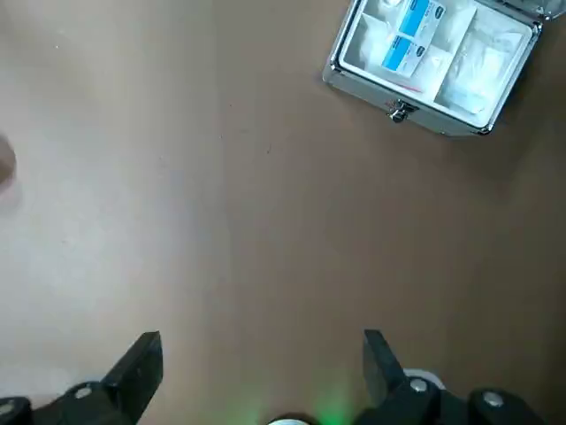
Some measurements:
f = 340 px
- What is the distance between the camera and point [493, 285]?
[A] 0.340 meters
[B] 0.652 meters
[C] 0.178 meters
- B
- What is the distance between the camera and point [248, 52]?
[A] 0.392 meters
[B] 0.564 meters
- B
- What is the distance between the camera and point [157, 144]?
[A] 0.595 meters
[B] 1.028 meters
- A
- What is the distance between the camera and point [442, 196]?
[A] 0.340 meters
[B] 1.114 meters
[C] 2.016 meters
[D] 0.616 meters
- D
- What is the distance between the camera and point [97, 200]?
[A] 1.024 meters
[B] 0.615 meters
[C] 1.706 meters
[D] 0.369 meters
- B
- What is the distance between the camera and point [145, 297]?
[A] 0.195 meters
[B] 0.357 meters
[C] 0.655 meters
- C
